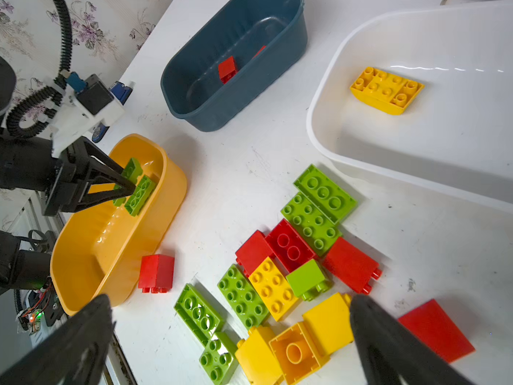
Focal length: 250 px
If a cloth were dragged sideways across the view toward the left, which would be the final one it met, the green brick near (242, 297) or the yellow brick near (327, 319)?
The green brick

Once the image is turned upside down by a half-turn rotation, is the green brick near (242, 297) on the right or left of the yellow brick near (327, 319)?
Right

